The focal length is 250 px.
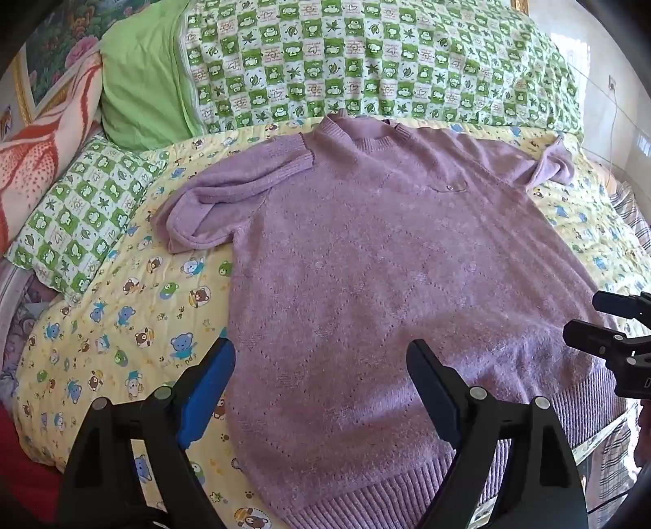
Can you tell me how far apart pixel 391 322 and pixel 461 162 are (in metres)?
0.385

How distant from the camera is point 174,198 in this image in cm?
37.2

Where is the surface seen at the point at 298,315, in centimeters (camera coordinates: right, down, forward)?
(-2.5, 4.6, 25.8)

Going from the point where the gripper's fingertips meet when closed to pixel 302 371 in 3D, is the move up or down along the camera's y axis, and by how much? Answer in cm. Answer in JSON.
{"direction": "down", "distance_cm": 5.7}

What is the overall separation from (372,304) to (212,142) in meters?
0.576

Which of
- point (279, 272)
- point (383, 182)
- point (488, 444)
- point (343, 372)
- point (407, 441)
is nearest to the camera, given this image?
point (488, 444)

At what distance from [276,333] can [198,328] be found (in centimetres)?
13.6

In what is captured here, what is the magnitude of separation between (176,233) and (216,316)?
0.152 metres

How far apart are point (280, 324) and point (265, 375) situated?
0.056 metres

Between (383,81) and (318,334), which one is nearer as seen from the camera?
(318,334)

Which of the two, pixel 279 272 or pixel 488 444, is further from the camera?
pixel 279 272

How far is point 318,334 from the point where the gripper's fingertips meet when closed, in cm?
11.4

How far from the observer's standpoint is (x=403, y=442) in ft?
0.534

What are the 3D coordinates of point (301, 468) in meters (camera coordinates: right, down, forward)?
(-0.018, 0.172, 0.169)

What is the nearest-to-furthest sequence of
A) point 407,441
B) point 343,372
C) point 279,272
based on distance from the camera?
1. point 407,441
2. point 343,372
3. point 279,272

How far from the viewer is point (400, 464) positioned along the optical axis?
154mm

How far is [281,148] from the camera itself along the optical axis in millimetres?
415

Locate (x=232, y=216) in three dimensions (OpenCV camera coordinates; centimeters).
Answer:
(-13.9, -8.6, 36.5)

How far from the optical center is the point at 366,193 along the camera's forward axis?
367mm

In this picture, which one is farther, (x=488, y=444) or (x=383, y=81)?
(x=383, y=81)

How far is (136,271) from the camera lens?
1.221 feet

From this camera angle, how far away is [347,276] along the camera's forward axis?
0.927 ft

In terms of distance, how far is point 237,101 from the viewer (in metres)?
0.511

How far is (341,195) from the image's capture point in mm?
364

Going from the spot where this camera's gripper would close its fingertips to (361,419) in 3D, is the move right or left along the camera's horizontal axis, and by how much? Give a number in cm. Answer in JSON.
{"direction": "right", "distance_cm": 3.4}

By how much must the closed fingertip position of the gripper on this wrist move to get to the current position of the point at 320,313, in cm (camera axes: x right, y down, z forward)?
(-0.1, 0.9, 12.7)

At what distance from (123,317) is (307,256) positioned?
0.327m
